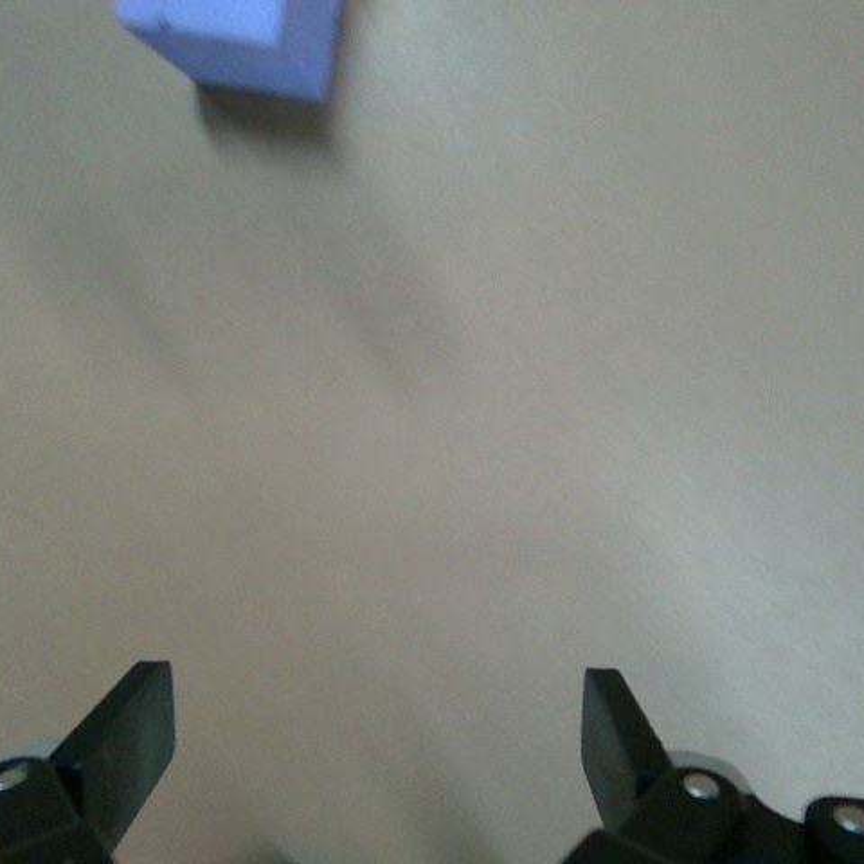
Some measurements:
can u tell if the light blue block is left or right of gripper
left
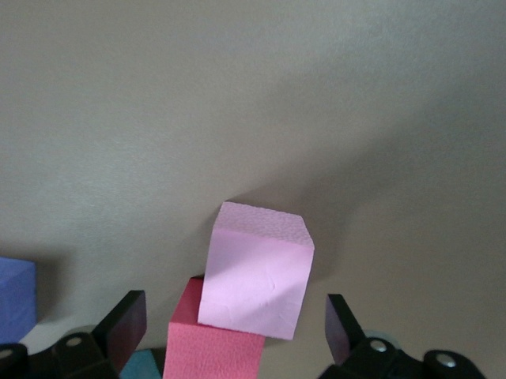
can u tell if the pink block located at [262, 248] is left or right of gripper
right
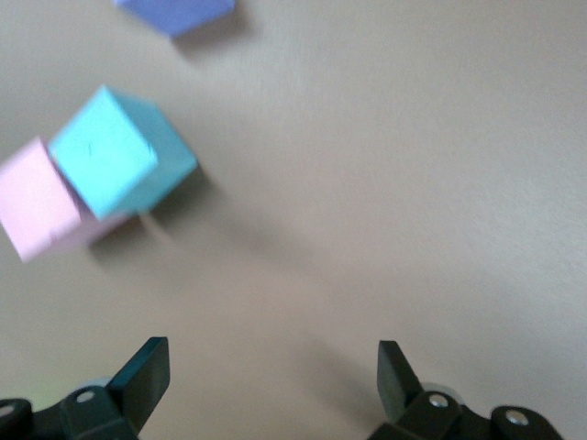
can u tell if the square-edged foam light blue cube located at [119, 151] is left or right of gripper
left
